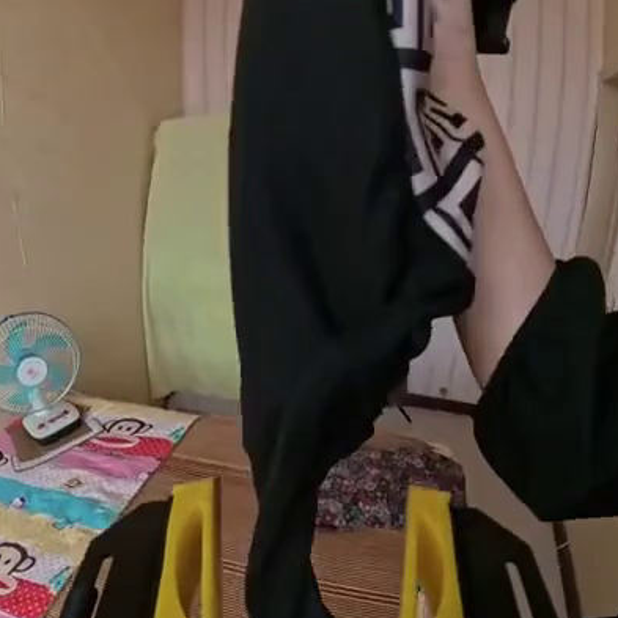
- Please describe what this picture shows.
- A black garment with a black and white geometric pattern is held up in front of a gripper with yellow fingers, in a room containing an electric fan, a colourful cartoon-printed cloth and a pale green panel.
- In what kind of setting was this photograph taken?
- An indoor room.
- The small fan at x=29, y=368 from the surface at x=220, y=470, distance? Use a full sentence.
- A straight line from the small fan at x=29, y=368 to the surface at x=220, y=470 would be 0.77 meters long.
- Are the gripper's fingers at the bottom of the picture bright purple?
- No, they are yellow.
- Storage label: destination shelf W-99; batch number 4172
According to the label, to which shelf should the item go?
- Shelf W-99.
